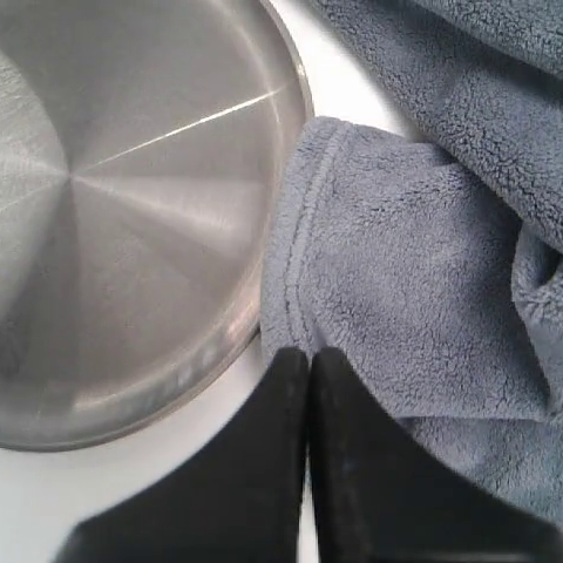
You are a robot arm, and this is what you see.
Does the plate seen at x=93, y=211 lie on the left-hand or right-hand side of the gripper?
left
How far in front of the end effector tip, along its axis, is the plate seen at x=93, y=211 (mm)? Digits only.
177
